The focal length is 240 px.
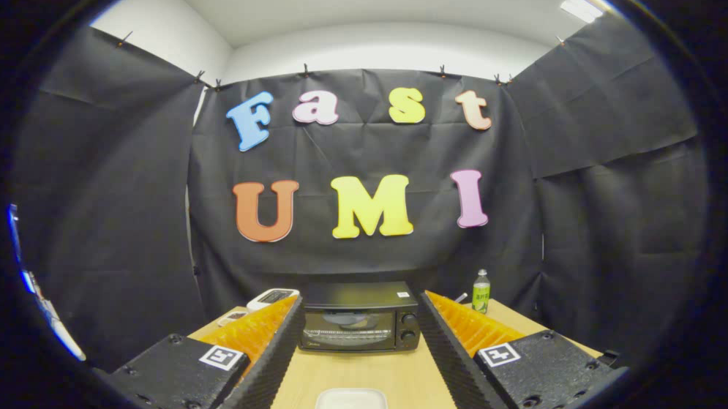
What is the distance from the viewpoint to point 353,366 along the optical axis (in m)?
0.483

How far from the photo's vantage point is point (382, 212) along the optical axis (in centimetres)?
106.2

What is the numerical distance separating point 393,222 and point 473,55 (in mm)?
1643

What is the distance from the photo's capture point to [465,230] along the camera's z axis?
3.355 feet

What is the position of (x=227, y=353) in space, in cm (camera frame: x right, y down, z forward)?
(-5.1, 6.4, 6.1)

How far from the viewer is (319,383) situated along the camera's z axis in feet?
1.303

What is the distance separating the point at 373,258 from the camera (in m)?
0.993

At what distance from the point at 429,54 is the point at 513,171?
3.690 feet

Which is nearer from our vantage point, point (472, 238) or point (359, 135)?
point (472, 238)

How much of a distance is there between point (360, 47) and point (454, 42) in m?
0.803

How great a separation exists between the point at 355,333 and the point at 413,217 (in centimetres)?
65.5

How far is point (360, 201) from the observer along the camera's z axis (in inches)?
42.29

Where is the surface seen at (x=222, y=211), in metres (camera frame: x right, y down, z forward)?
(-0.683, 0.036, 1.012)

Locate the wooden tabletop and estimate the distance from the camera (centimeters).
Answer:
(399, 383), 39.9 centimeters

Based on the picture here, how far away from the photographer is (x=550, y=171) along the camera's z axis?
0.953 meters

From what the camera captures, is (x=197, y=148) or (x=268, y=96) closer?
(x=197, y=148)

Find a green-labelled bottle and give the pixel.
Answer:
(481,291)

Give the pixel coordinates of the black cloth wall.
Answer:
(107, 215)

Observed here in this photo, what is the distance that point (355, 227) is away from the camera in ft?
3.407
